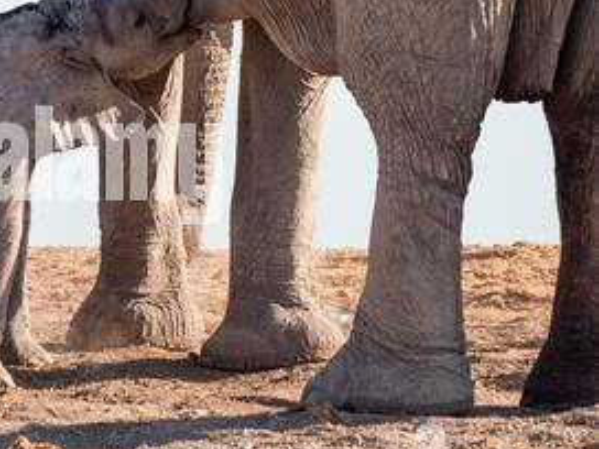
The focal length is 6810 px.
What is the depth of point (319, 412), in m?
14.15
